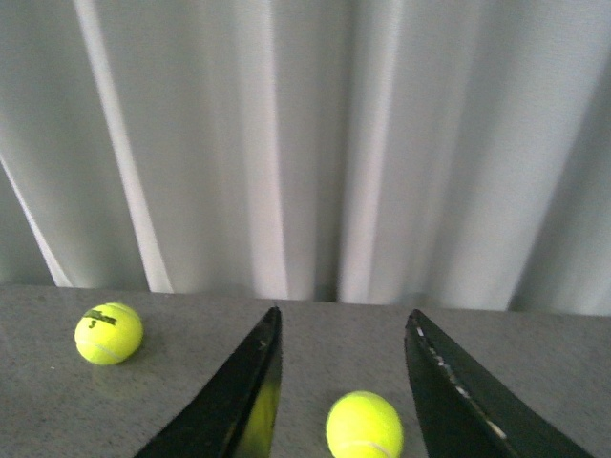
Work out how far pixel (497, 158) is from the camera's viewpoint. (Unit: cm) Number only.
42.4
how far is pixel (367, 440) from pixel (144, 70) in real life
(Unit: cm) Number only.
40.2
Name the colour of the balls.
Bright yellow-green
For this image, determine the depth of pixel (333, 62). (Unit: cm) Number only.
39.7
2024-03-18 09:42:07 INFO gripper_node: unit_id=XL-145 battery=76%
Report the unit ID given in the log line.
The unit ID is XL-145.
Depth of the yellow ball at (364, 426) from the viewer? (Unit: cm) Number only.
31.5
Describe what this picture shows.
Yellow tennis balls lie on a dark grey surface in front of a pale pleated curtain, with two black gripper fingers reaching in from the bottom.
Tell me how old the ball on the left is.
Can't tell from the photo
